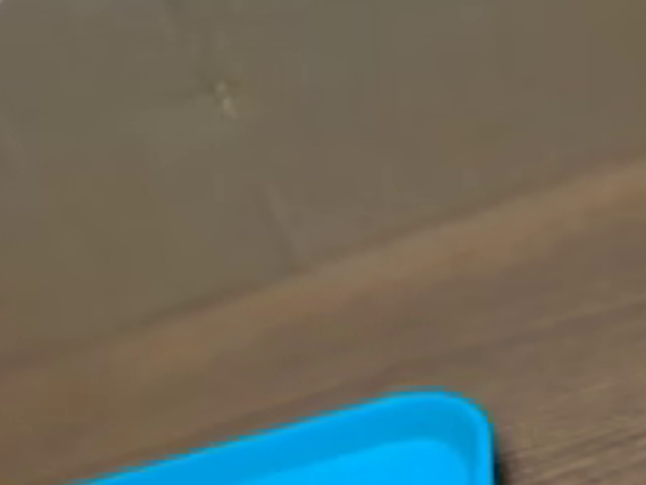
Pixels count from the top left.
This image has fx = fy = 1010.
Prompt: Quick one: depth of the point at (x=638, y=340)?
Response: 0.439 meters

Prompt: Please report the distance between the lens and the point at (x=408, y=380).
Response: 0.490 meters

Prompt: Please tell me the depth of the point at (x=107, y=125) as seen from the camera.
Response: 0.647 meters

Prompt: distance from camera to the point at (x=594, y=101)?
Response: 0.591 meters

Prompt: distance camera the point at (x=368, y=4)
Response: 0.587 meters

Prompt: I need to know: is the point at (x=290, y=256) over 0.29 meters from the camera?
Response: Yes

